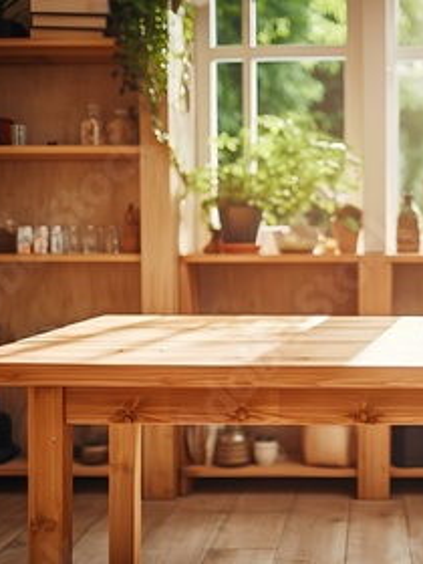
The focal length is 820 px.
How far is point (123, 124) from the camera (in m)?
3.33
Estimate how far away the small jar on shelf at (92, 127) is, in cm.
332.5
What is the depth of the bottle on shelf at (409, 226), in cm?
334.1
